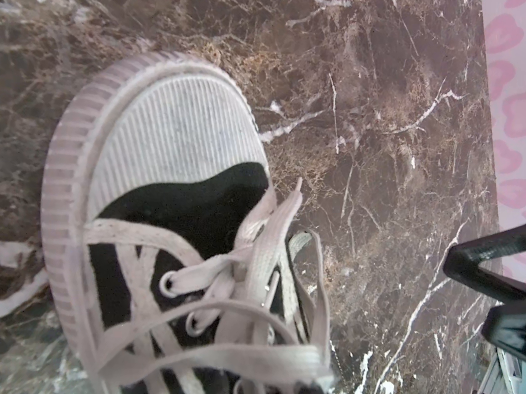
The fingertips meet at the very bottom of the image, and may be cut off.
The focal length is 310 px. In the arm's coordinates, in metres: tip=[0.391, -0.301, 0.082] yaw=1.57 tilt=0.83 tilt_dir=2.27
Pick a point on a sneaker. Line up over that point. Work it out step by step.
Sneaker: pixel (181, 300)
Where the gripper would land: (164, 331)
Offset right in the picture ~ -0.011 m (measured parallel to the ground, though from here the point appears right of the landing spot)
Offset up in the picture ~ 0.023 m
Picture right, in the arm's axes = (cos(yaw), sin(yaw)) = (cos(1.57), sin(1.57)) = (0.001, 1.000)
Picture up, in the arm's axes = (-sin(yaw), cos(yaw)) = (-1.000, 0.001)
Move = offset right * picture right + offset up * picture up = -0.011 * (0.001, 1.000) + 0.023 * (-1.000, 0.001) = (-0.023, -0.011) m
Goal = tip + move = (0.391, -0.301) + (-0.023, -0.011) = (0.368, -0.312) m
Length of the move = sqrt((-0.023)**2 + (-0.011)**2) = 0.025 m
Lined up before the move (within 0.02 m)? 0.025 >= 0.02, so no
